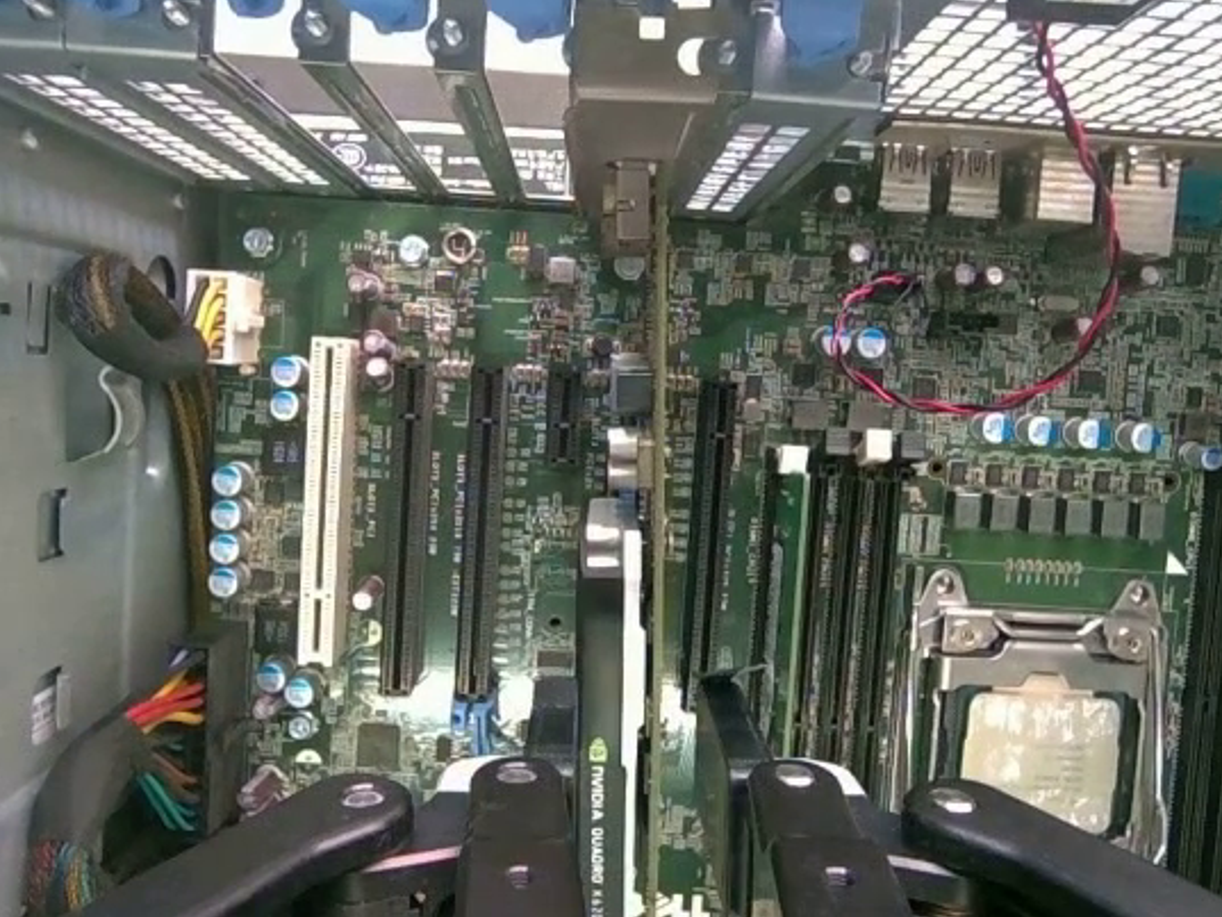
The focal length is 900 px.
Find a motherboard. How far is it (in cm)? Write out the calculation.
Location: (936, 595)
Endpoints: (212, 552), (1202, 552)
Apparent span = 1202 - 212 = 990 px
True span ≈ 27.4 cm
Depth = focal length * true span / apparent span = 900 * 27.4 / 990 = 24.9 cm
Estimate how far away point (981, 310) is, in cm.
24.4
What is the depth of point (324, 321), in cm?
24.3
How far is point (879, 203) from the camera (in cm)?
22.9
